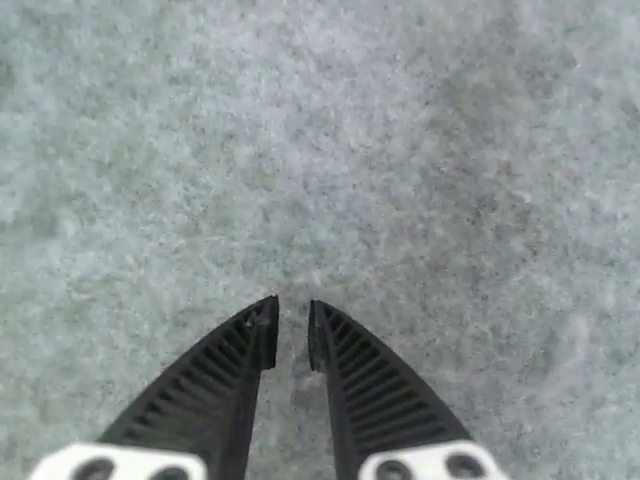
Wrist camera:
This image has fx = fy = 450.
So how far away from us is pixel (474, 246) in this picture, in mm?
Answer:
149 mm
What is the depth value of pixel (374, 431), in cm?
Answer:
8.7 cm
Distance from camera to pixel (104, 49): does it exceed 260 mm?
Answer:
No
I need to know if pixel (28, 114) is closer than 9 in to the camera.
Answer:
Yes
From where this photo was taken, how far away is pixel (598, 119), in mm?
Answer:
157 mm
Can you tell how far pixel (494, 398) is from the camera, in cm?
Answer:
14.7 cm
